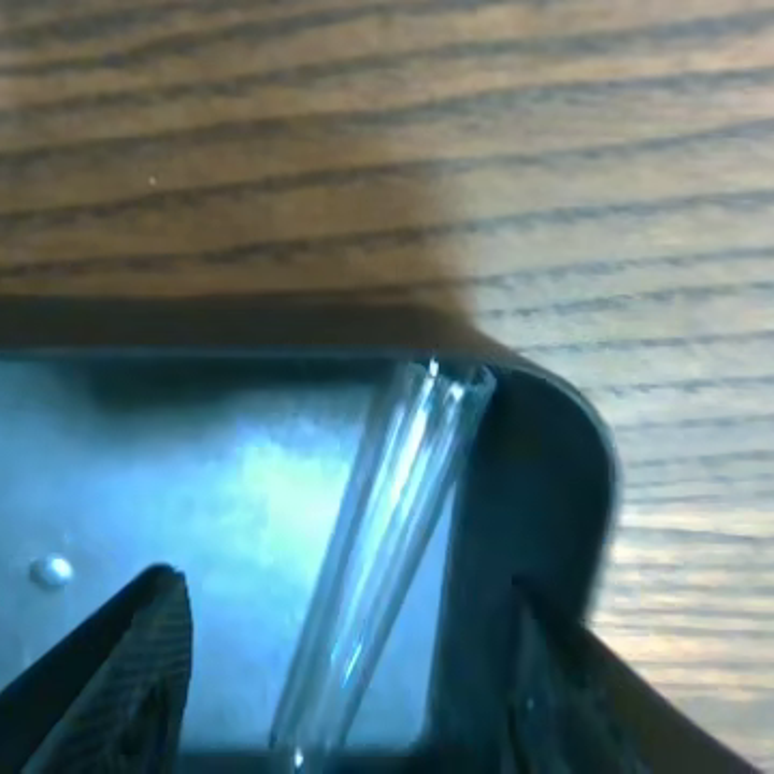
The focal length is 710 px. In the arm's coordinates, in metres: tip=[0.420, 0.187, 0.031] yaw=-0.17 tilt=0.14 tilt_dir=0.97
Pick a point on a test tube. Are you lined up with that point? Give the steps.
Test tube: at (433, 398)
Where the gripper would land: (329, 479)
Gap right in the picture ≈ 0.018 m
Gap up in the picture ≈ 0.017 m
Picture right, in the arm's axes = (cos(yaw), sin(yaw)) = (cos(-0.17), sin(-0.17)) = (0.986, -0.169)
Picture up, in the arm's axes = (-sin(yaw), cos(yaw)) = (0.169, 0.986)
Move = gap right × picture right + gap up × picture up = 0.018 × (0.986, -0.169) + 0.017 × (0.169, 0.986) = (0.021, 0.014) m
Target = tip + move = (0.420, 0.187) + (0.021, 0.014) = (0.441, 0.201) m
Length of the move = √(0.021² + 0.014²) = 0.025 m
Lined up (within 0.02 m)? 0.025 ≥ 0.02, so no
